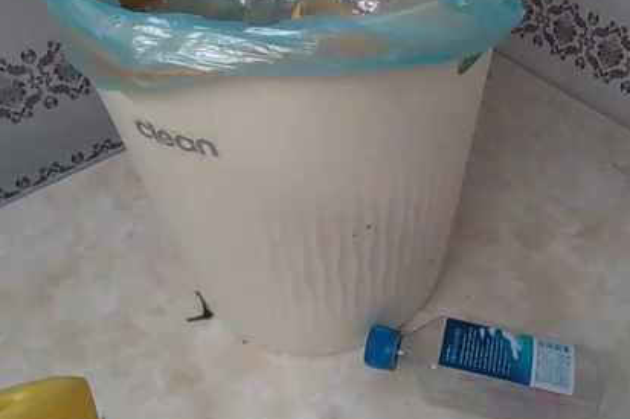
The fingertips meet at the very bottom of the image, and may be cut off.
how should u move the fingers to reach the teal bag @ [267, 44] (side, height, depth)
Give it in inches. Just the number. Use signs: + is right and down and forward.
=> -1.9, -0.7, 6.6
